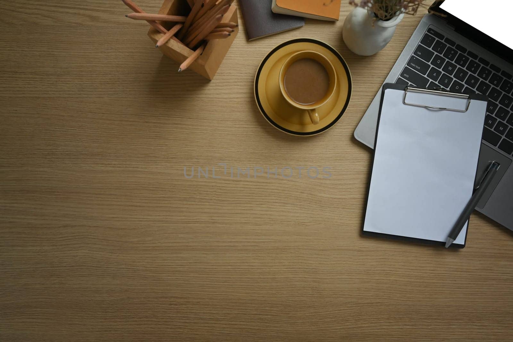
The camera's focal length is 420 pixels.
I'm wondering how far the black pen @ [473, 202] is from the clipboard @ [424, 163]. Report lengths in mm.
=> 89 millimeters
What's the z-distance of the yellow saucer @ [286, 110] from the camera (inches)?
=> 24.7 inches
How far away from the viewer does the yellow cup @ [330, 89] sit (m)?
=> 0.586 meters
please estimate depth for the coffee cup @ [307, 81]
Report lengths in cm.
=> 60.6 centimeters
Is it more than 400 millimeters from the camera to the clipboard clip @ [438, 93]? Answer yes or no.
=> yes
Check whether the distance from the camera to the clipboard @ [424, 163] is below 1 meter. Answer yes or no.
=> yes
